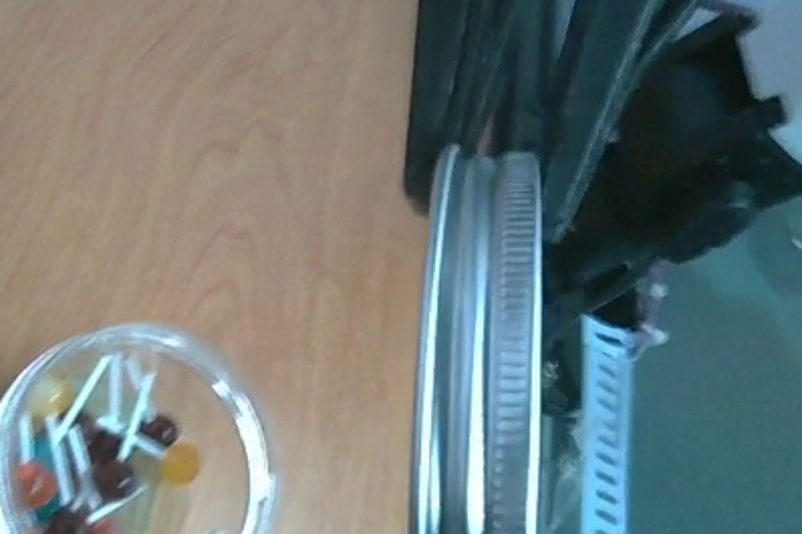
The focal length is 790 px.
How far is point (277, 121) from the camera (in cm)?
37.7
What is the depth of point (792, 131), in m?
0.315
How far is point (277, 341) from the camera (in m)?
0.334
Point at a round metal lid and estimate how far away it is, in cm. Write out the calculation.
Location: (472, 526)
Edges: (415, 443), (538, 449)
Span in pixels = √((538 - 415)² + (449 - 443)²) = 123 px
Actual span ≈ 1.3 cm
Distance from the camera = focal length × actual span / span in pixels = 790 × 1.3 / 123 = 8.3 cm
